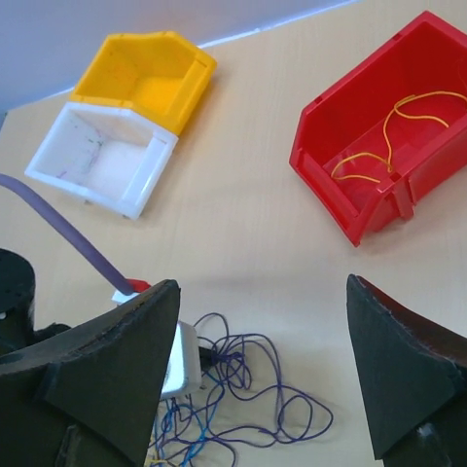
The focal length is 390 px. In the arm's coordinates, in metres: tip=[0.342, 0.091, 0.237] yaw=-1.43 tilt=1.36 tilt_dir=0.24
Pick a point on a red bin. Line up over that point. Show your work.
Red bin: at (427, 58)
Spot straight below the gripper: (376, 362)
Error right in the image ≈ 0.092 m
Error up in the image ≈ 0.249 m
Image right, in the arm's axes = (cos(yaw), sin(yaw)) = (cos(-1.43), sin(-1.43)) = (0.140, -0.990)
Image up, in the arm's axes = (-sin(yaw), cos(yaw)) = (0.990, 0.140)
Move = error right × image right + error up × image up = 0.092 × (0.140, -0.990) + 0.249 × (0.990, 0.140) = (0.259, -0.056) m
Goal = tip + move = (0.342, 0.091) + (0.259, -0.056) = (0.601, 0.035) m
Length of the move = √(0.259² + (-0.056)²) = 0.265 m
Lined up already (within 0.02 m)? 0.265 ≥ 0.02, so no
